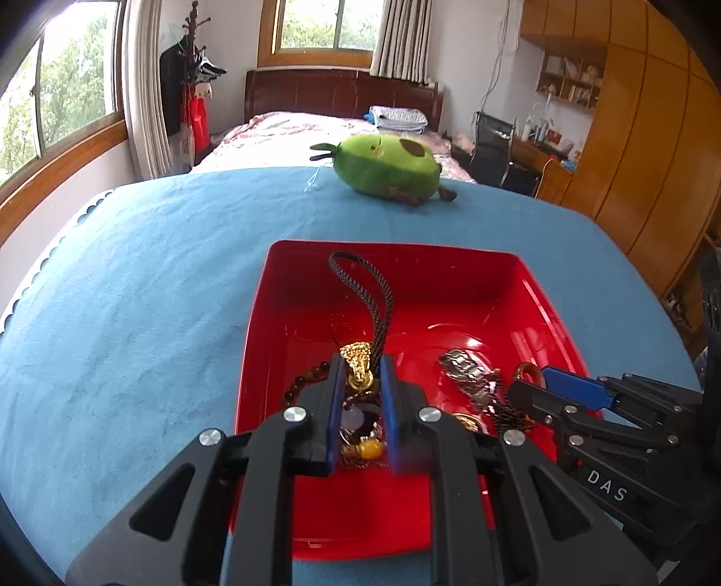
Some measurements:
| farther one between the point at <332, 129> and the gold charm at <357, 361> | the point at <332, 129> |
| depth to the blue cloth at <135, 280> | 262 mm |
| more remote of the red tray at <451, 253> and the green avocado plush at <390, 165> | the green avocado plush |
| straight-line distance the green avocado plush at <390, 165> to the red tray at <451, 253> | 215 mm |
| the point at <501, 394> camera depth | 210 mm |
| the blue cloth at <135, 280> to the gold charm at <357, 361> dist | 319 mm |
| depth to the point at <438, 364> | 240 mm |
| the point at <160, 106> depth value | 1091 mm |
